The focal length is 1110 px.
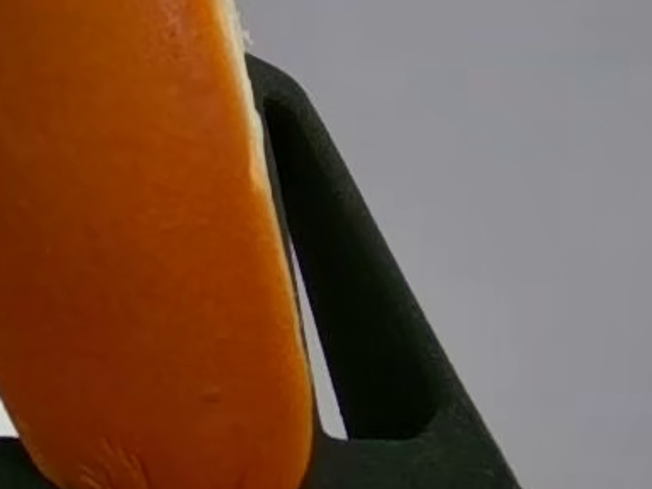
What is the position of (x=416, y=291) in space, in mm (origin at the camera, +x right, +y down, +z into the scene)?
(39, 21, 556)

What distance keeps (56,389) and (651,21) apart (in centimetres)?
41.6

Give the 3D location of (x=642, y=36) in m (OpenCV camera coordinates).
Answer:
(0.116, -0.080, 0.456)

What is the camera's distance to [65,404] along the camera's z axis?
0.070m

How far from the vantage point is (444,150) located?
0.508m

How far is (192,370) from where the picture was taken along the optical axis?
71 mm

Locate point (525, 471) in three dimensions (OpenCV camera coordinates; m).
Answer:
(0.093, 0.112, 0.604)

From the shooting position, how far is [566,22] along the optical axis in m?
0.460

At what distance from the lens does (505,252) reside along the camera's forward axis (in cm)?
53.1

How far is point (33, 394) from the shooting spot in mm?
70

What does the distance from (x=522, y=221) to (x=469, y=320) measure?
0.063 meters

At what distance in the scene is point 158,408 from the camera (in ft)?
0.235

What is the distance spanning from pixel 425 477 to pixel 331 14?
1.367 ft

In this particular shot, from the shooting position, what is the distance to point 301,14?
1.593 ft

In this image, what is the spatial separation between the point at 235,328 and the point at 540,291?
477mm

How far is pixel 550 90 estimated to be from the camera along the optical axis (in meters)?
0.479
